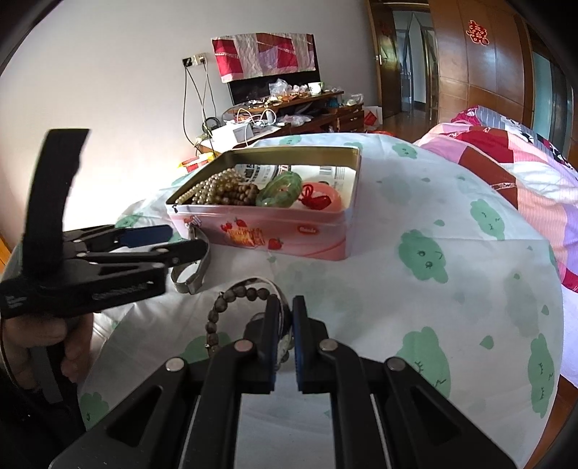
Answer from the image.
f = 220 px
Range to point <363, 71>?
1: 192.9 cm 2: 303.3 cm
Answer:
1
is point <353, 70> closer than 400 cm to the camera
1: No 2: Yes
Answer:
2
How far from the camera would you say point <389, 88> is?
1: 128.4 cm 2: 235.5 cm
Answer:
2
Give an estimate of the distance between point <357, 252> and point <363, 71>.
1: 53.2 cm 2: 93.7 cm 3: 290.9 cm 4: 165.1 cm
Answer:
3
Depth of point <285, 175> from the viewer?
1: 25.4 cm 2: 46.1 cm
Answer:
1
